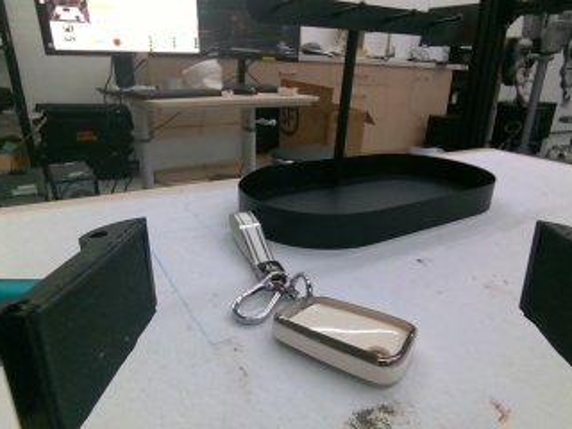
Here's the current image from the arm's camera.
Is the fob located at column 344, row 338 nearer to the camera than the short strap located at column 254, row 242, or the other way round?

The short strap located at column 254, row 242 and the fob located at column 344, row 338 differ in depth, and the closer of them is the fob.

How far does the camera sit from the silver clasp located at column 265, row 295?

The silver clasp located at column 265, row 295 sits 24.3 centimeters from the camera.

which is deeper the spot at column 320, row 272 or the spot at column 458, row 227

Comparing the spot at column 320, row 272 with the spot at column 458, row 227, the object at greater depth is the spot at column 458, row 227.

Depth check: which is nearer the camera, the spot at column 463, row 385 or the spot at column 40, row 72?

Looking at the spot at column 463, row 385 and the spot at column 40, row 72, what sits nearer the lens is the spot at column 463, row 385.

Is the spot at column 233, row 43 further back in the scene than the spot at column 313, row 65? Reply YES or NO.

NO.

